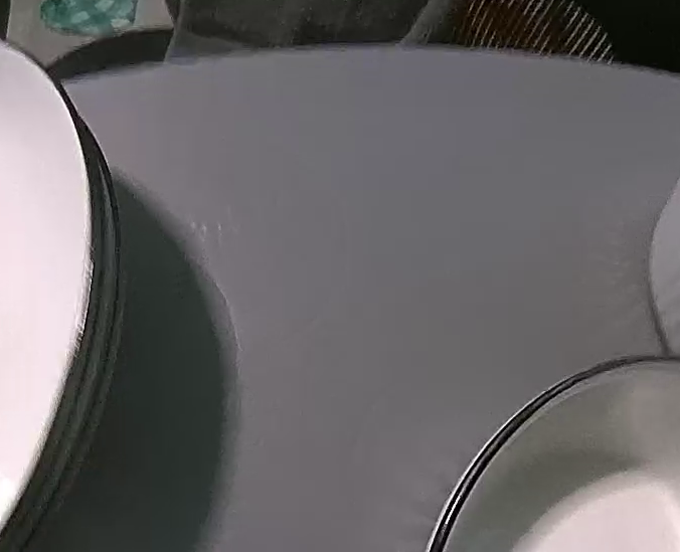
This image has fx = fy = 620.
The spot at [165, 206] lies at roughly 171 mm from the camera.
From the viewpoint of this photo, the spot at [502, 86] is 198 mm away.
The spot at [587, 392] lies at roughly 124 mm from the camera.
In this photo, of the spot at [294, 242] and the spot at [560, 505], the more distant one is the spot at [294, 242].
